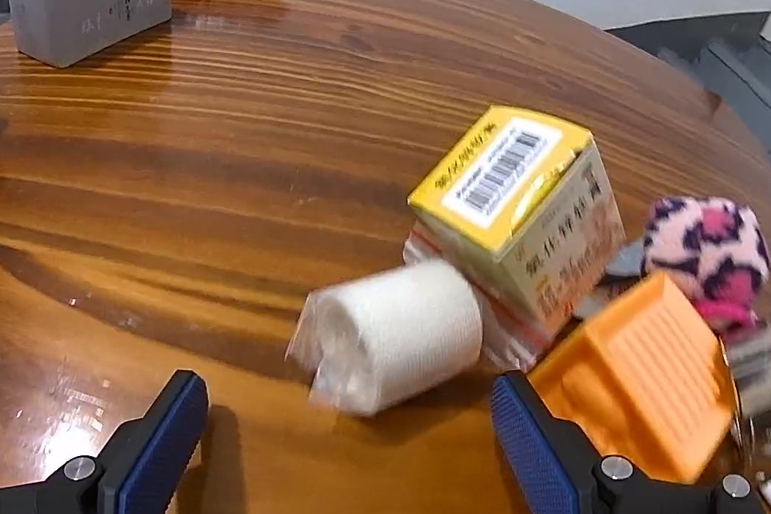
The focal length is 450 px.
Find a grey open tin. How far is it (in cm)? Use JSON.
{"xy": [93, 4], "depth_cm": 22.4}
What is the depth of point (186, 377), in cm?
10.8
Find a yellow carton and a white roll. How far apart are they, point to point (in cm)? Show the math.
Yellow carton: pixel (525, 195), depth ≈ 10.8 cm
White roll: pixel (401, 345), depth ≈ 11.3 cm
Gap across the image ≈ 4.9 cm
Depth gap = 11.3 − 10.8 = 0.5 cm
Total distance = √(gap across the image² + depth gap²) = √(4.9² + 0.5²) = 4.9 cm
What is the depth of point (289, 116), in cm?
22.8
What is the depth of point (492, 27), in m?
0.40
